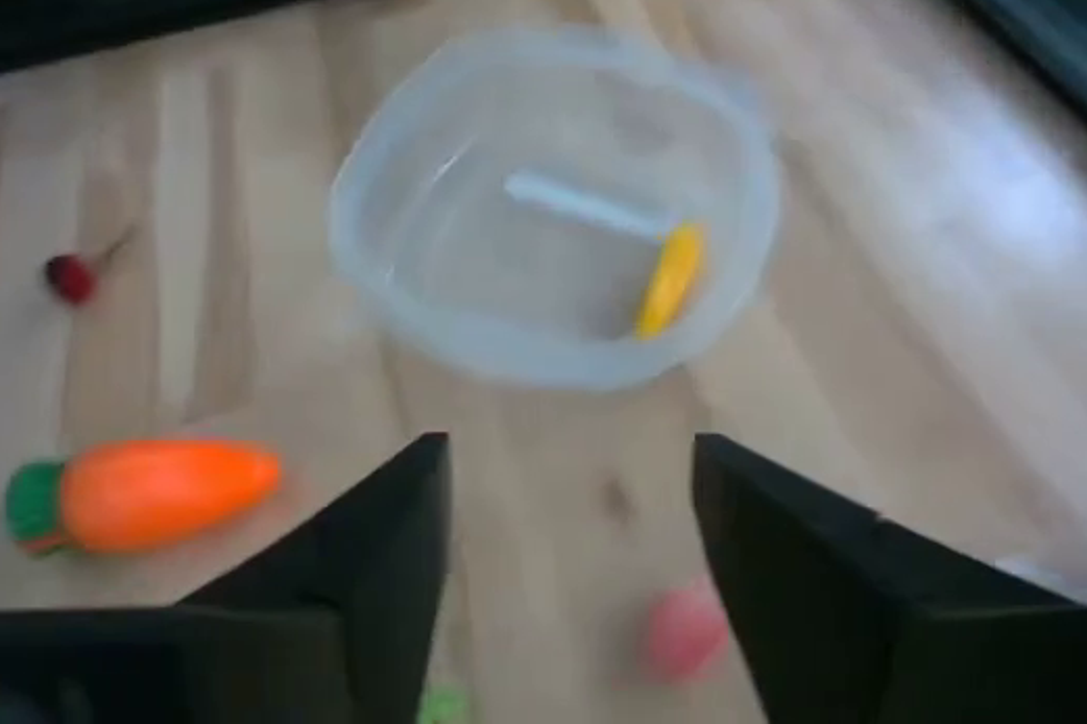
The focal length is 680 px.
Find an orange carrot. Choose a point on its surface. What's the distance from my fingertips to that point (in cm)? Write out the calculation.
Where the fingertips would meet: pixel (592, 461), depth: about 10.9 cm
Orange carrot: pixel (142, 493), depth: about 23.2 cm
Forward = object depth - fingertip depth = 23.2 - 10.9 = 12.3 cm
Right of the fingertips: about -14.3 cm
Down from the fingertips: about 3.2 cm
Straight-line distance = sqrt(forward^2 + right^2 + down^2) = sqrt(12.3^2 + (-14.3)^2 + 3.2^2) = 19.1 cm
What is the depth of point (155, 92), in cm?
39.1
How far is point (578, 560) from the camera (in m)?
0.241
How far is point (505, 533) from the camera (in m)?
0.248
